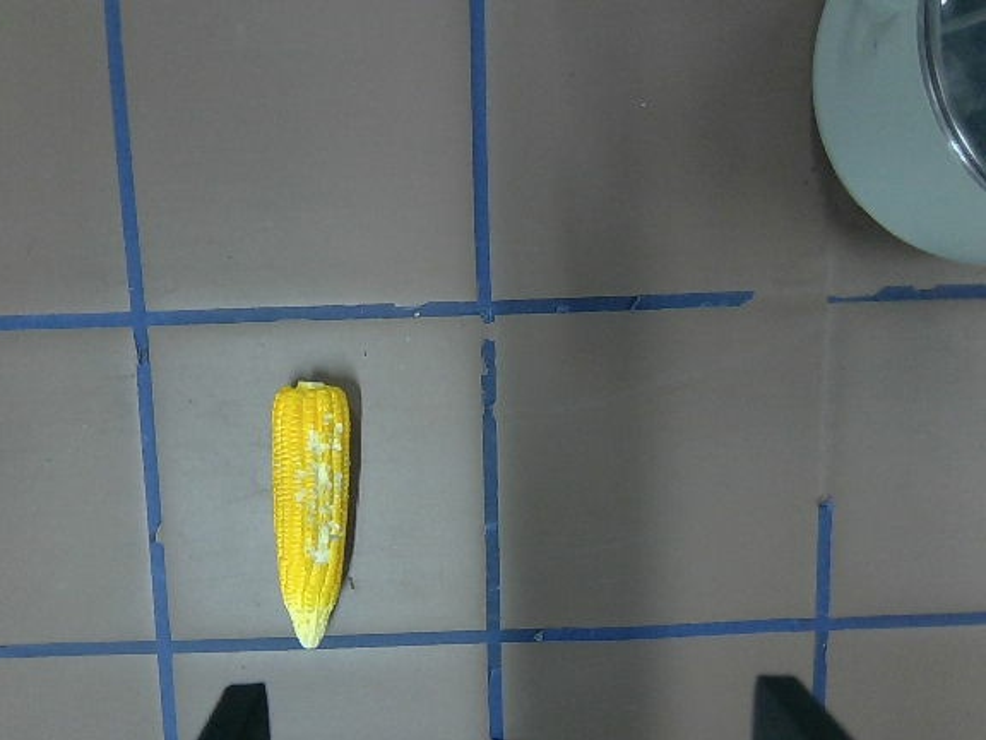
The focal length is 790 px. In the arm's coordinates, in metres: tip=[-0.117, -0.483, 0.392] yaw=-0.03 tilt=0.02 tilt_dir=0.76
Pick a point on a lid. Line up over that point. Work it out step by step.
Lid: at (954, 24)
Spot straight below the gripper: (456, 442)
Gap right in the picture ~ 0.249 m
Gap up in the picture ~ 0.223 m
Picture right, in the arm's axes = (cos(yaw), sin(yaw)) = (cos(-0.03), sin(-0.03)) = (1.000, -0.030)
Picture up, in the arm's axes = (-sin(yaw), cos(yaw)) = (0.030, 1.000)
Move = gap right * picture right + gap up * picture up = 0.249 * (1.000, -0.030) + 0.223 * (0.030, 1.000) = (0.256, 0.216) m
Goal = tip + move = (-0.117, -0.483) + (0.256, 0.216) = (0.139, -0.267) m
Distance to move = sqrt(0.256**2 + 0.216**2) = 0.335 m
Lined up before the move (within 0.02 m)? 0.335 >= 0.02, so no
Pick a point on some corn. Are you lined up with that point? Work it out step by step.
Corn: at (310, 418)
Spot straight below the gripper: (456, 442)
Gap right in the picture ~ -0.094 m
Gap up in the picture ~ 0.023 m
Picture right, in the arm's axes = (cos(yaw), sin(yaw)) = (cos(-0.03), sin(-0.03)) = (1.000, -0.030)
Picture up, in the arm's axes = (-sin(yaw), cos(yaw)) = (0.030, 1.000)
Move = gap right * picture right + gap up * picture up = -0.094 * (1.000, -0.030) + 0.023 * (0.030, 1.000) = (-0.093, 0.026) m
Goal = tip + move = (-0.117, -0.483) + (-0.093, 0.026) = (-0.210, -0.457) m
Distance to move = sqrt((-0.093)**2 + 0.026**2) = 0.097 m
Lined up (within 0.02 m)? 0.097 >= 0.02, so no
